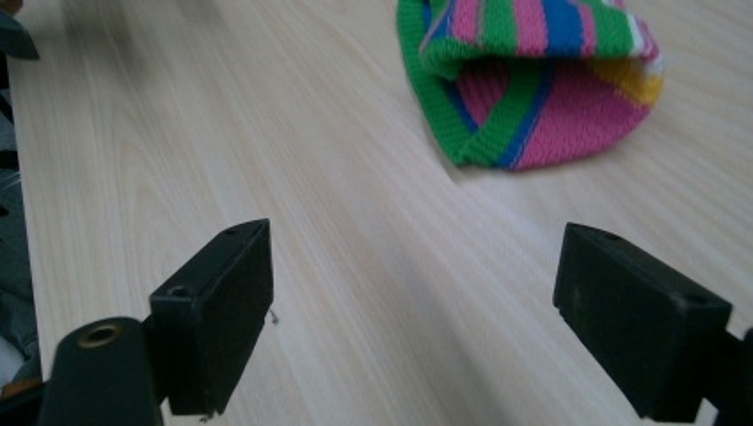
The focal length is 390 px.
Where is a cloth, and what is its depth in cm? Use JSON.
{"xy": [535, 71], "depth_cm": 20.9}
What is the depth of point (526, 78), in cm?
20.9
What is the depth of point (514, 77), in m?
0.212
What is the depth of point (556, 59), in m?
0.207
